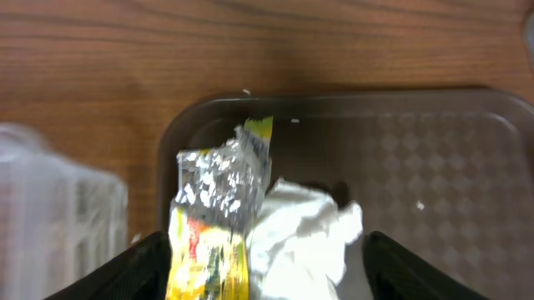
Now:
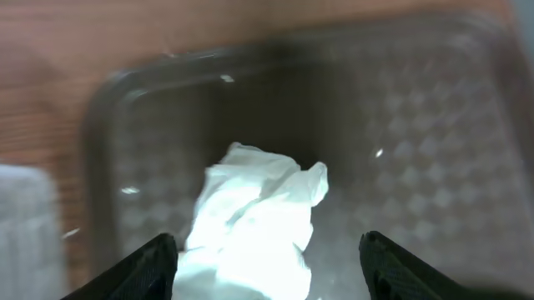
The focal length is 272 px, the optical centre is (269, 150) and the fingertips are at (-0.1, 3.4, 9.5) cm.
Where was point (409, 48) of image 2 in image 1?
[454, 116]
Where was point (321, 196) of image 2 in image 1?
[355, 236]
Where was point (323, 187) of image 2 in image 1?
[357, 227]
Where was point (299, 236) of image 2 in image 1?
[332, 269]
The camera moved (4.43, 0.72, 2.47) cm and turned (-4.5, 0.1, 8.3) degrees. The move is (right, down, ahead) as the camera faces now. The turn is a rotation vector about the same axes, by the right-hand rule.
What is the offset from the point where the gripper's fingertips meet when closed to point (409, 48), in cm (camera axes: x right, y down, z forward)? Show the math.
Match in image 1: (454, 116)
Lens distortion: small
Corrected for the turn = (454, 116) rotated by (4.5, -0.1, -8.3) degrees = (448, 67)
Shift in x = 448 - 409 = 39 px
Pixels from centre = 448 - 269 = 179 px
Depth = (focal length * move right - pixels from centre * move ahead) / shift = (272 * 4.43 - 179 * 2.47) / 39 = (1204.96 - 442.13) / 39 = 762.83 / 39 = 19.6 cm
Right of the camera: about 10.2 cm
Down from the camera: about -7.5 cm
Offset = (right, down, depth) - fingertips = (10.2, -7.5, 19.6) - (-0.1, 3.4, 9.5) = (10.3, -10.9, 10.1) cm
Between the fingers? no
